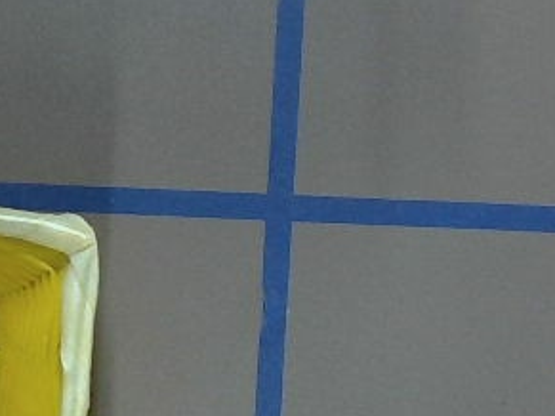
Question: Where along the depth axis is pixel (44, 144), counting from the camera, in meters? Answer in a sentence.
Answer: The z-distance from the camera to pixel (44, 144) is 0.326 m.

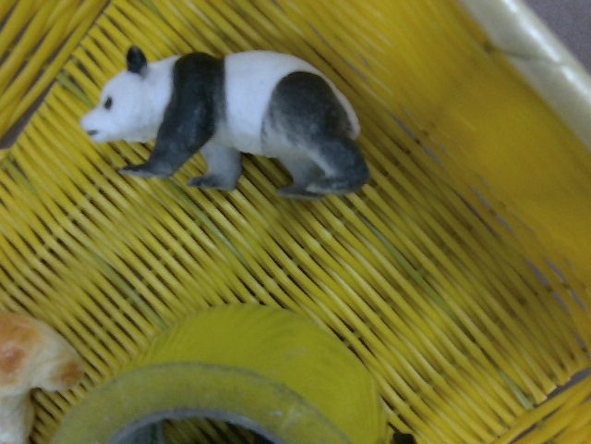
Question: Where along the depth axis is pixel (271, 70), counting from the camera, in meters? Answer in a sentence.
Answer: The z-distance from the camera to pixel (271, 70) is 0.126 m.

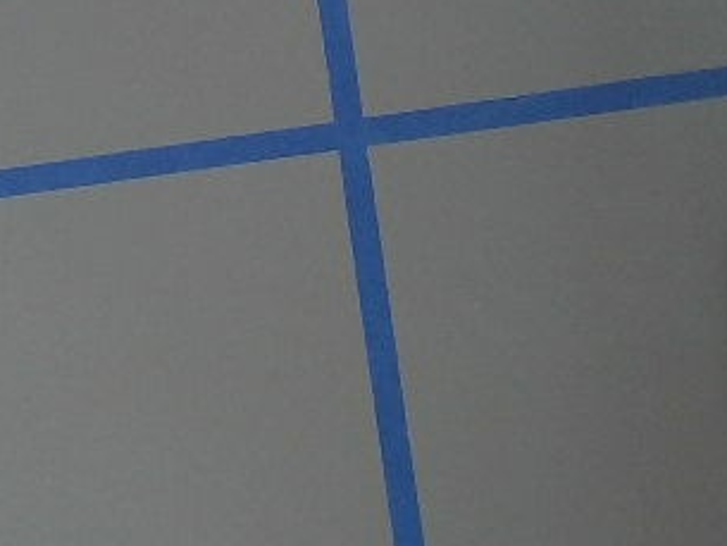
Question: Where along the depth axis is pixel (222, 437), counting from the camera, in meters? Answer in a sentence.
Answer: The z-distance from the camera to pixel (222, 437) is 0.385 m.

